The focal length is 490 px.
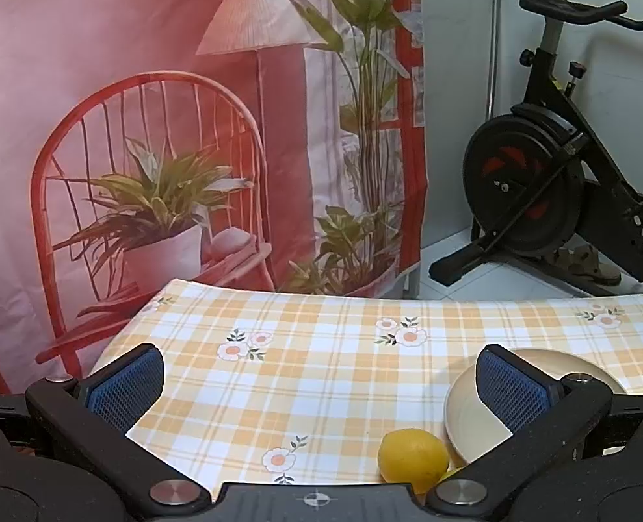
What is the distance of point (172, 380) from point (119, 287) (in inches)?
9.27

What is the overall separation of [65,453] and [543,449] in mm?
84

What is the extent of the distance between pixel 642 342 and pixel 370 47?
2.479 feet

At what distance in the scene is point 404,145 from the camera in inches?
43.44

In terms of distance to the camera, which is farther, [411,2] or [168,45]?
[411,2]

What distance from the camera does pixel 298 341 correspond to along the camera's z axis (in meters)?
0.588

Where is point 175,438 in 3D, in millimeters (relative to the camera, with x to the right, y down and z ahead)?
(-145, 180, 451)

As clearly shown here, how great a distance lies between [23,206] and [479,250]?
1448 millimetres

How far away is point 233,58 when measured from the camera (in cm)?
71.5

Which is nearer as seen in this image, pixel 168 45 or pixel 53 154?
pixel 53 154

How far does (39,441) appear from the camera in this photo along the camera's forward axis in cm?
8.7

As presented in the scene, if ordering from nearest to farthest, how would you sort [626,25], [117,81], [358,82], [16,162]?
[16,162] < [117,81] < [358,82] < [626,25]

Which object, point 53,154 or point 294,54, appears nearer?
point 53,154

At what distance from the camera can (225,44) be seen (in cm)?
69.3

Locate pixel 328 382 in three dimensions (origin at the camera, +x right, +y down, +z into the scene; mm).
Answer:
(7, 132, 521)

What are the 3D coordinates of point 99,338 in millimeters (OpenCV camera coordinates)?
(-345, 124, 697)

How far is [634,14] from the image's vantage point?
1.148 meters

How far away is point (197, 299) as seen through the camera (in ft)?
2.232

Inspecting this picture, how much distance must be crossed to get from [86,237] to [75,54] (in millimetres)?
255

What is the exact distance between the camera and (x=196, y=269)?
790mm

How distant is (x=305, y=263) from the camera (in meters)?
1.000

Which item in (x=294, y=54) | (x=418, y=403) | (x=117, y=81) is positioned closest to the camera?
(x=418, y=403)

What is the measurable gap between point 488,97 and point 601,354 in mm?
1416
